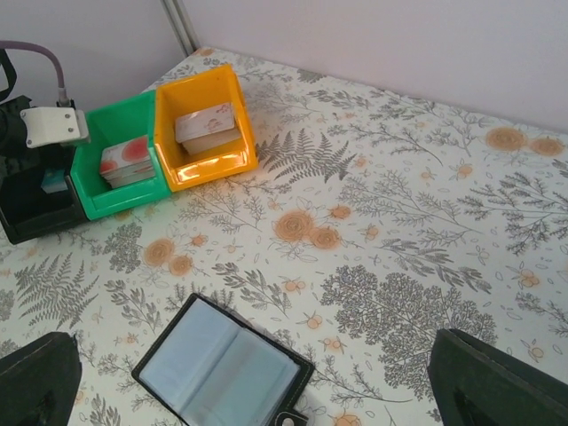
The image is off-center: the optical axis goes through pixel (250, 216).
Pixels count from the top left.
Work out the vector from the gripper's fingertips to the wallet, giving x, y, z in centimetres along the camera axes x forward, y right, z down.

(25.8, -3.4, 10.9)

